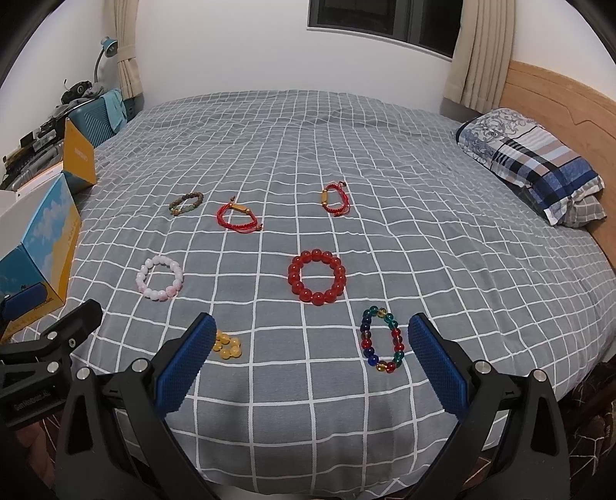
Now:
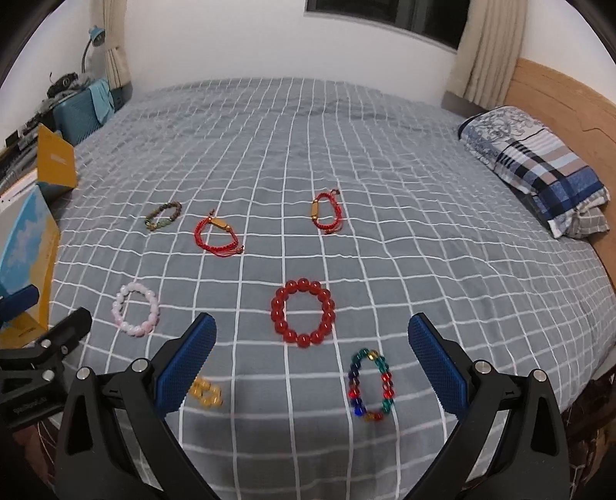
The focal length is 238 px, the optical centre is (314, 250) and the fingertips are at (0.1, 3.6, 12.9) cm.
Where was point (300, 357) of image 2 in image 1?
[315, 312]
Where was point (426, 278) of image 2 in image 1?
[427, 252]
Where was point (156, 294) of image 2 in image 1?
[181, 265]
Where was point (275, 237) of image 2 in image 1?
[290, 219]
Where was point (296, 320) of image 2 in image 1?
[311, 282]
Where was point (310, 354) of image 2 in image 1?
[325, 309]
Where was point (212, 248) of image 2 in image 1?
[234, 226]
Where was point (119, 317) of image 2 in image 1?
[142, 285]
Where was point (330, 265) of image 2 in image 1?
[340, 240]
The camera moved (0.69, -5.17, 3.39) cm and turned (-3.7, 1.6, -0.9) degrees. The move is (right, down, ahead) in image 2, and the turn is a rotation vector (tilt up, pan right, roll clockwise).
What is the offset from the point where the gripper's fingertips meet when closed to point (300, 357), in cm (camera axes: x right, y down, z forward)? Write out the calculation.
In image 1: (315, 312)
Lens distortion: too large to triangulate
Estimated depth ≈ 20.5 cm
Right of the camera ≈ -1.3 cm
Down from the camera ≈ 9.9 cm
From the fingertips = (right, down, depth) - fingertips = (-1.3, 9.9, 20.5) - (0.1, 3.6, 12.9) = (-1.4, 6.3, 7.6) cm
Between the fingers? no
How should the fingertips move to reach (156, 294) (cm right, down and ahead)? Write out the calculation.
In image 1: (181, 265)
Lens distortion: too large to triangulate
Estimated depth ≈ 22.6 cm
Right of the camera ≈ -18.1 cm
Down from the camera ≈ 5.1 cm
From the fingertips = (right, down, depth) - fingertips = (-18.1, 5.1, 22.6) - (0.1, 3.6, 12.9) = (-18.2, 1.5, 9.7) cm
Between the fingers? no
